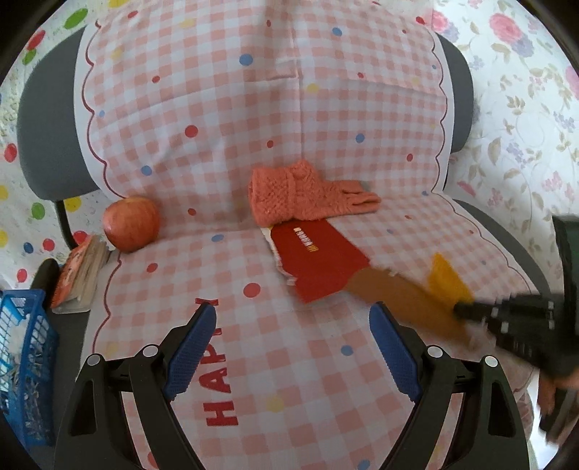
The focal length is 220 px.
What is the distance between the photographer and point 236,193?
271 mm

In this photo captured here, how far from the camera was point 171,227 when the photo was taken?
0.929 feet

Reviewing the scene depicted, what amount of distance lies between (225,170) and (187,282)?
5.34 inches

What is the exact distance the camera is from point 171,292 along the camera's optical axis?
0.620 feet

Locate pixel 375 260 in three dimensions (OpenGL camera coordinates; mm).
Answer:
(88, -15, -222)

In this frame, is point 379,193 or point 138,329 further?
point 379,193

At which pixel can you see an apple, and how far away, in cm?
[132, 224], 21.5 cm

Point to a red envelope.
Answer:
(318, 260)

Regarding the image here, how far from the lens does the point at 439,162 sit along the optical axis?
33.5cm

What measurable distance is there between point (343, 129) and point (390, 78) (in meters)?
0.117

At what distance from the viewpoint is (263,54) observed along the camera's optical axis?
0.572 ft

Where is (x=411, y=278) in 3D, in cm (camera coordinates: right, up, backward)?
(12.5, -3.4, -20.6)

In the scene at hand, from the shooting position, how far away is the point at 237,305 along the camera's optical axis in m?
0.177

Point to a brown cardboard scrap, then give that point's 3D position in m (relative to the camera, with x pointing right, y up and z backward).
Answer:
[394, 296], at (0.095, -0.046, -0.184)

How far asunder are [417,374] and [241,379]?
0.116 meters

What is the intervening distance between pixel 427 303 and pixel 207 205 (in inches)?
11.03

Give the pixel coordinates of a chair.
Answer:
(51,144)

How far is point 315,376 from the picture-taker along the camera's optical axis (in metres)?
0.132

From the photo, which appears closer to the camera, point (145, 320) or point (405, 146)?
point (145, 320)

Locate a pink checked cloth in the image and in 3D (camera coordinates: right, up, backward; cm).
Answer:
(253,108), at (-4.1, 15.1, -20.9)

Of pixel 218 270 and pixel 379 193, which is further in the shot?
pixel 379 193

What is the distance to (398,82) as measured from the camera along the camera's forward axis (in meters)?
0.234

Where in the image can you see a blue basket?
(22,361)
